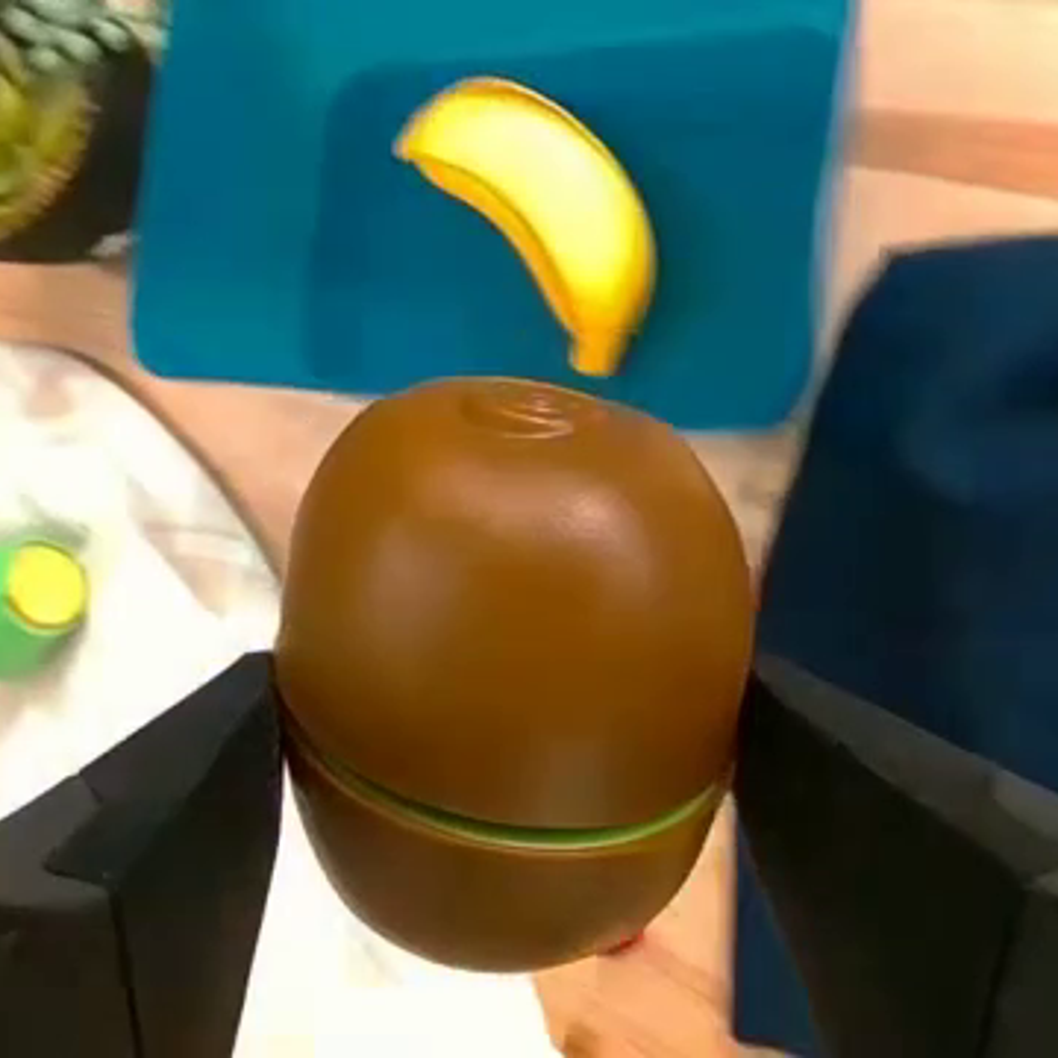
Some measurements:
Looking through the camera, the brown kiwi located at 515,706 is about 8.4 cm away.
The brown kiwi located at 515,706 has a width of 4.6 cm.
